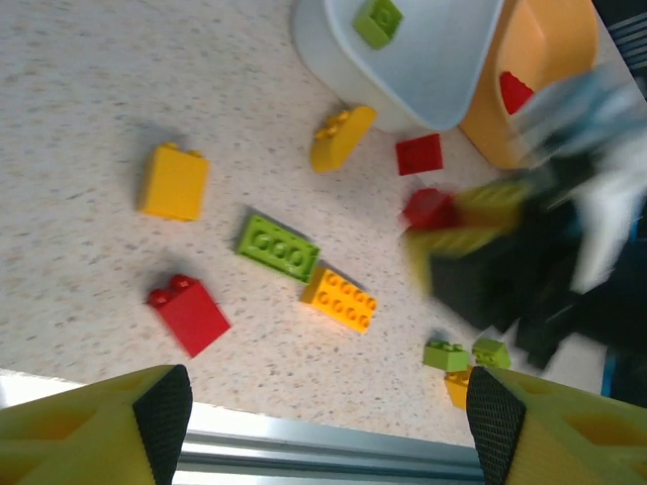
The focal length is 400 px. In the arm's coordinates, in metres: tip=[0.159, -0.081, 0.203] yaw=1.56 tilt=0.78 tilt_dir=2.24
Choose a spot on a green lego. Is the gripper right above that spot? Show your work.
Green lego: at (273, 247)
Spot straight below the gripper: (151, 295)
Error right in the image ≈ 0.087 m
Error up in the image ≈ 0.028 m
Image right, in the arm's axes = (cos(yaw), sin(yaw)) = (cos(1.56), sin(1.56)) = (0.011, 1.000)
Image up, in the arm's axes = (-sin(yaw), cos(yaw)) = (-1.000, 0.011)
Move = error right * image right + error up * image up = 0.087 * (0.011, 1.000) + 0.028 * (-1.000, 0.011) = (-0.027, 0.087) m
New position = tip + move = (0.159, -0.081) + (-0.027, 0.087) = (0.132, 0.006) m
Length of the move = sqrt((-0.027)^2 + 0.087^2) = 0.091 m
Lined up (within 0.02 m)? 0.091 >= 0.02, so no
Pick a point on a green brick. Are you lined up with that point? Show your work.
Green brick: at (443, 356)
Spot straight below the gripper: (151, 295)
Error right in the image ≈ 0.267 m
Error up in the image ≈ -0.083 m
Image right, in the arm's axes = (cos(yaw), sin(yaw)) = (cos(1.56), sin(1.56)) = (0.011, 1.000)
Image up, in the arm's axes = (-sin(yaw), cos(yaw)) = (-1.000, 0.011)
Move = error right * image right + error up * image up = 0.267 * (0.011, 1.000) + (-0.083) * (-1.000, 0.011) = (0.086, 0.266) m
New position = tip + move = (0.159, -0.081) + (0.086, 0.266) = (0.245, 0.185) m
Length of the move = sqrt(0.086^2 + 0.266^2) = 0.280 m
Lined up (within 0.02 m)? 0.280 >= 0.02, so no
